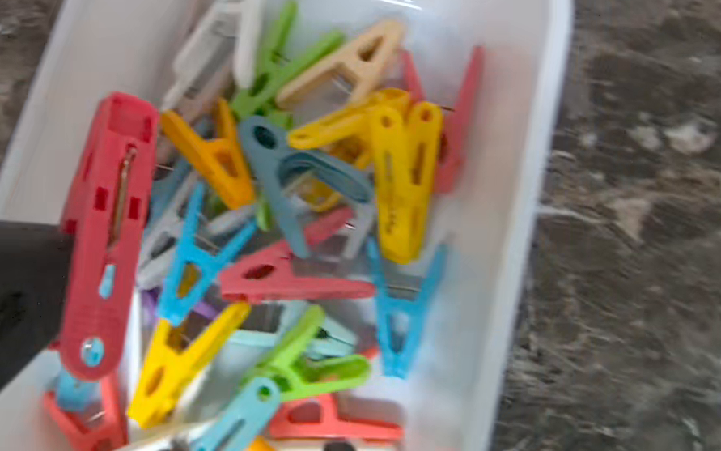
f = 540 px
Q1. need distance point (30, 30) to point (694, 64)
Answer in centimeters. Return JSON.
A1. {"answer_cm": 29}

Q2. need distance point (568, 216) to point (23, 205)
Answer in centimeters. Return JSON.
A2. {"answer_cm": 20}

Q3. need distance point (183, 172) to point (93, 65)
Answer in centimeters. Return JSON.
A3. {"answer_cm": 5}

